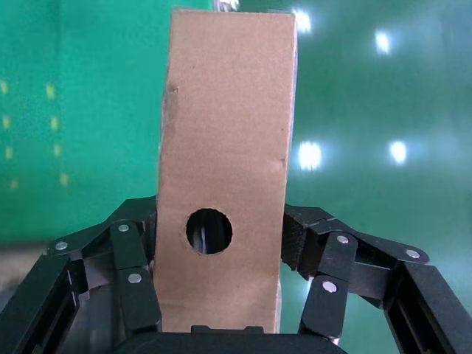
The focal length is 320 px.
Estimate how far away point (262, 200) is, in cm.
12.2
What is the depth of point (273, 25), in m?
0.122
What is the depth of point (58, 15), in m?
0.542
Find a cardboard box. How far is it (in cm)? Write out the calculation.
Pixel: (232, 51)
Edge pixels: (160, 168), (286, 176)
Size in the image = √((286 − 160)² + (176 − 168)²) = 126 px
Actual size ≈ 4.8 cm
Depth = focal length × actual size / size in the image = 320 × 4.8 / 126 = 12.2 cm
